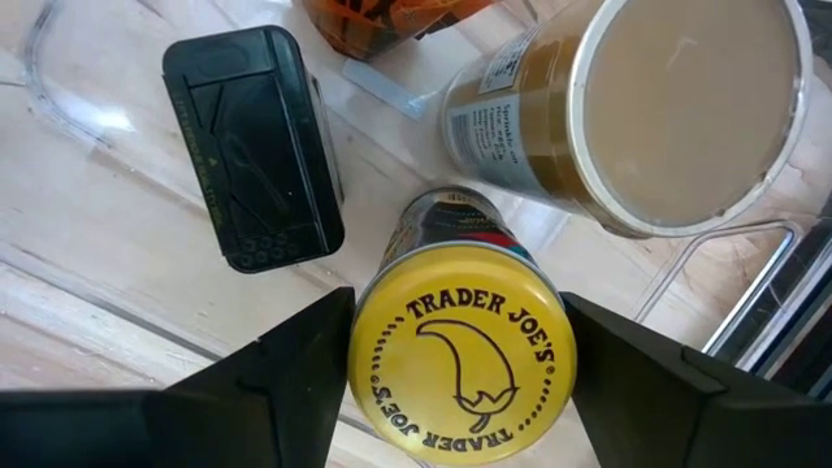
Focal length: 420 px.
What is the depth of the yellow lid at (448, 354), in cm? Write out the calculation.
Physical size ~ 4.6 cm
Endpoints: (350, 354), (575, 354)
Apparent size = 575 - 350 = 225 px
Distance = focal length * physical size / apparent size = 420 * 4.6 / 225 = 8.6 cm
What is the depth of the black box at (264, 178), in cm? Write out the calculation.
Physical size ~ 5.7 cm
Endpoints: (228, 31), (286, 265)
Apparent size = sqrt((286 - 228)**2 + (265 - 31)**2) = 241 px
Distance = focal length * physical size / apparent size = 420 * 5.7 / 241 = 9.9 cm
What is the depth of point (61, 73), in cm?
16.4
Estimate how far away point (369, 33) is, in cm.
14.8
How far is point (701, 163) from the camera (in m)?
0.09
